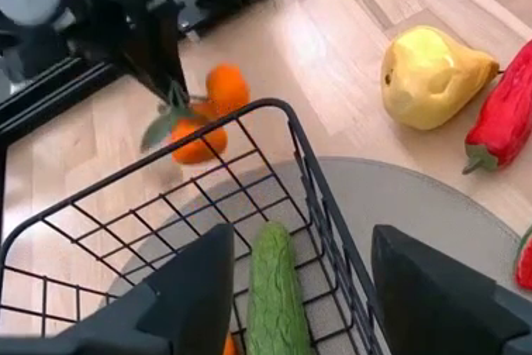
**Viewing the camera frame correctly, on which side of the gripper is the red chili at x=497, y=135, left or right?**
Right

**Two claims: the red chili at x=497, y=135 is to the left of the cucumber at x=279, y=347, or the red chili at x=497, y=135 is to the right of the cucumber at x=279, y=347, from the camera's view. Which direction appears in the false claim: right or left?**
Left

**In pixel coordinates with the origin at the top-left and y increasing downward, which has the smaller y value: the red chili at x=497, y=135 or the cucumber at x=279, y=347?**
The red chili

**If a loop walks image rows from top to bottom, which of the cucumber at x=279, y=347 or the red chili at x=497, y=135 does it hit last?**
The cucumber

